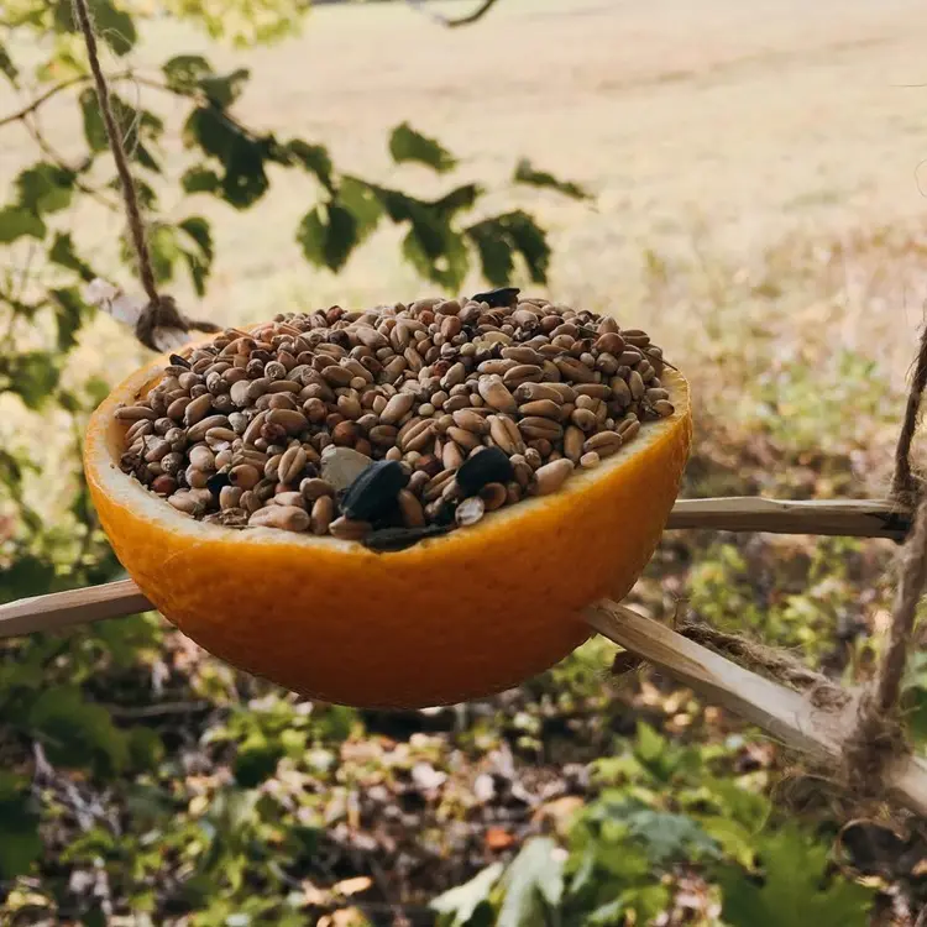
The longest measurement of the rope knot at 166,321 is around 15 millimetres.
A grasp on the wooden stick at 795,516 requires a jaw opening of about 5 millimetres.
The z-distance from the camera to the orange half is 186 millimetres.
The wooden stick at 795,516 is at a depth of 222 millimetres.
